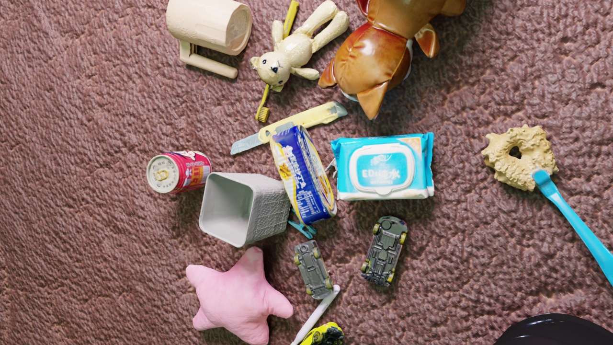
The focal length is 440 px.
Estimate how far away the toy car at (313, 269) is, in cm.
68.4
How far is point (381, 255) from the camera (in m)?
0.631
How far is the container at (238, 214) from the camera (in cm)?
66.2
